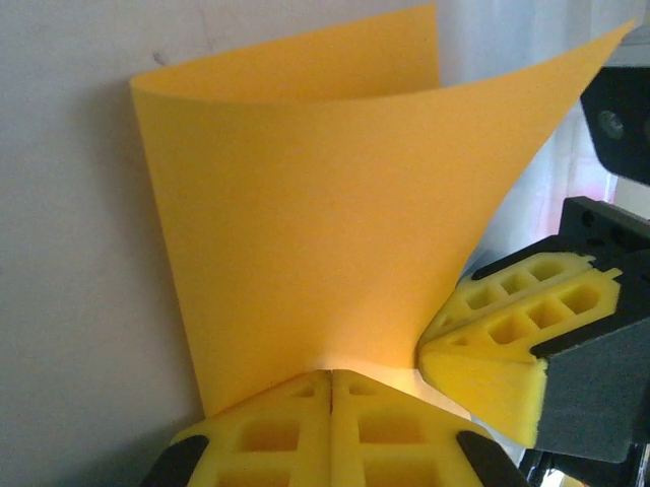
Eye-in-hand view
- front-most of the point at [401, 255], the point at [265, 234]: point at [265, 234]
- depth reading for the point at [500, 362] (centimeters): 11.3
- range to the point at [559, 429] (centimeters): 11.8
